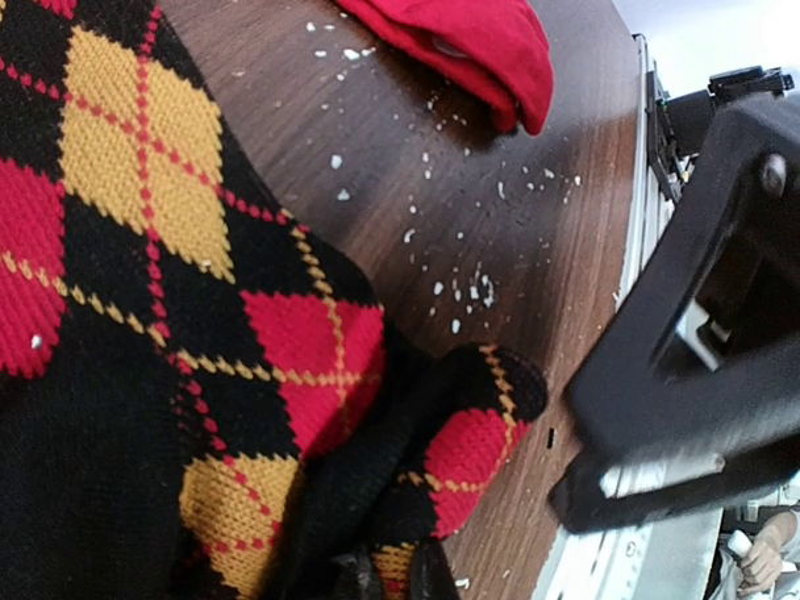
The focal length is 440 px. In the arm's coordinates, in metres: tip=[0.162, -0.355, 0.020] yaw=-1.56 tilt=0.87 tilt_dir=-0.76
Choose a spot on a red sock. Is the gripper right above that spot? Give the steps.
Red sock: pixel (488, 45)
Going straight down, the gripper lands at: (383, 549)
Gap right in the picture ≈ 0.038 m
Gap up in the picture ≈ 0.158 m
Picture right, in the arm's axes = (cos(yaw), sin(yaw)) = (cos(-1.56), sin(-1.56)) = (0.011, -1.000)
Picture up, in the arm's axes = (-sin(yaw), cos(yaw)) = (1.000, 0.011)
Move = gap right × picture right + gap up × picture up = 0.038 × (0.011, -1.000) + 0.158 × (1.000, 0.011) = (0.158, -0.036) m
New position = tip + move = (0.162, -0.355) + (0.158, -0.036) = (0.320, -0.391) m
Distance to move = √(0.158² + (-0.036)²) = 0.162 m
Lined up (within 0.02 m)? 0.162 ≥ 0.02, so no
